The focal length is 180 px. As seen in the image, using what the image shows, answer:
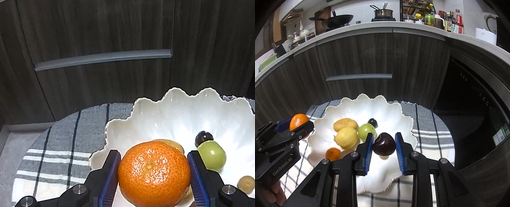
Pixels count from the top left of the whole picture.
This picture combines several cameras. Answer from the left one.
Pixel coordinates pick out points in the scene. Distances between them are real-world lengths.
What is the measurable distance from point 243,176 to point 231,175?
0.083ft

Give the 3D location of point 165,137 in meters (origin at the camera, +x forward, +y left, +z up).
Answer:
(0.295, -0.062, -0.055)

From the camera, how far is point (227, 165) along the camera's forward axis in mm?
247

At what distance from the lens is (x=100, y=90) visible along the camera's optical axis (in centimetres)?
81.1

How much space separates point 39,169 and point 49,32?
53.8cm

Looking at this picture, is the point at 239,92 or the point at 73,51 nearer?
the point at 73,51

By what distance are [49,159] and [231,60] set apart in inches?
31.00

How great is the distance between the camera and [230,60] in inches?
28.18

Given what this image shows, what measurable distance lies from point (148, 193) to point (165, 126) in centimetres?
21.4

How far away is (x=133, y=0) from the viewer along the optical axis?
1.868ft

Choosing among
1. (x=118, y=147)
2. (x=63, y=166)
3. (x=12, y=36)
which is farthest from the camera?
(x=12, y=36)

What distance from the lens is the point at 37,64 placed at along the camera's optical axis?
0.719 m

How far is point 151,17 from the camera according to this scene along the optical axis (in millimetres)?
613

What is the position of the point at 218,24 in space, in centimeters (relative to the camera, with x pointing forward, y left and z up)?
(61.3, -34.5, 31.4)

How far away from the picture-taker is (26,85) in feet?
2.552

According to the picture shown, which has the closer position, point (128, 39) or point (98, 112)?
point (98, 112)

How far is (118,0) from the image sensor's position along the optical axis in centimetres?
57.0

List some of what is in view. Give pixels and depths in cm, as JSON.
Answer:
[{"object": "white scalloped bowl", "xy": [240, 120], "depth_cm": 26.6}]
